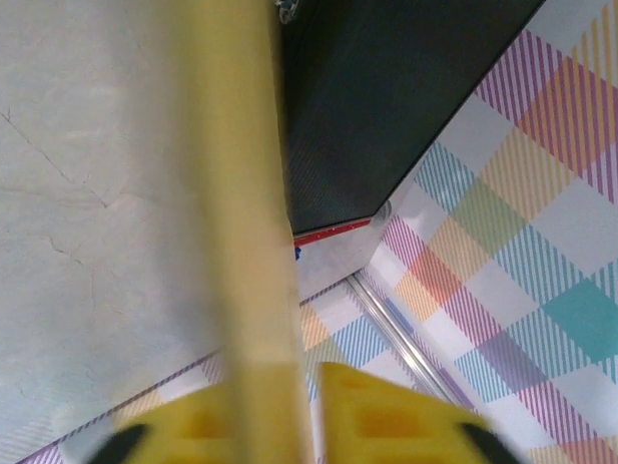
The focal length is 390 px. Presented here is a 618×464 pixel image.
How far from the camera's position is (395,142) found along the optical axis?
34.2 centimetres

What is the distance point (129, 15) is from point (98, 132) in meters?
0.076

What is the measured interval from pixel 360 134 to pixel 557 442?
616 mm

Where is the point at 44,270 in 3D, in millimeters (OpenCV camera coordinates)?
(-212, 31, 308)

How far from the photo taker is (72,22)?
0.190 meters

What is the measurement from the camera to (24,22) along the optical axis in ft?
0.586

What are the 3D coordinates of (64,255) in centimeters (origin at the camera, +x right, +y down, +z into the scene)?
(-19.6, 1.8, 30.8)

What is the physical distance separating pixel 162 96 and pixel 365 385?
0.234 meters

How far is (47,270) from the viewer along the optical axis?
1.014 feet

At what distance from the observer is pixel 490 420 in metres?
0.731

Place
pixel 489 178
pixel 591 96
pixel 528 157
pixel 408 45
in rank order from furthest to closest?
pixel 489 178
pixel 528 157
pixel 591 96
pixel 408 45

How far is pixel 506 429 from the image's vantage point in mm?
703

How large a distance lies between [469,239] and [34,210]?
1.753ft

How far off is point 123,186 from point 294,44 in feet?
0.535

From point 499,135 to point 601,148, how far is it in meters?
0.109

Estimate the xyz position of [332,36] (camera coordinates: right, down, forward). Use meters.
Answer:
(0.012, -0.105, 0.212)

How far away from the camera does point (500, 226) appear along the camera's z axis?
0.531 m

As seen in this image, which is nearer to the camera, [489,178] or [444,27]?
[444,27]

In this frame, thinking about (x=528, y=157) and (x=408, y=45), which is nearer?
(x=408, y=45)

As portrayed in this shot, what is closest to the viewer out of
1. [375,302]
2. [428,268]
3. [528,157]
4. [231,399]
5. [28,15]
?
[231,399]

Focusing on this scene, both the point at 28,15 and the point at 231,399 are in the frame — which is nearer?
the point at 231,399

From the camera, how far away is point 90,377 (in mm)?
500

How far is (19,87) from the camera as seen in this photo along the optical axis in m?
0.198
